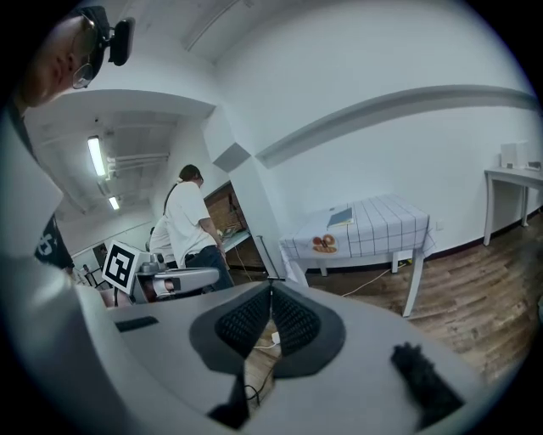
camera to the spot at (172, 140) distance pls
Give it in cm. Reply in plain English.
The distance between the camera and the spot at (172, 140) comes out to 198.5 cm.
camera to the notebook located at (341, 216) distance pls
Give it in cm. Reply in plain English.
The distance between the camera and the notebook located at (341, 216) comes out to 74.1 cm.
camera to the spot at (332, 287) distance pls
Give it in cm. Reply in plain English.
The distance between the camera and the spot at (332, 287) comes out to 111.9 cm.
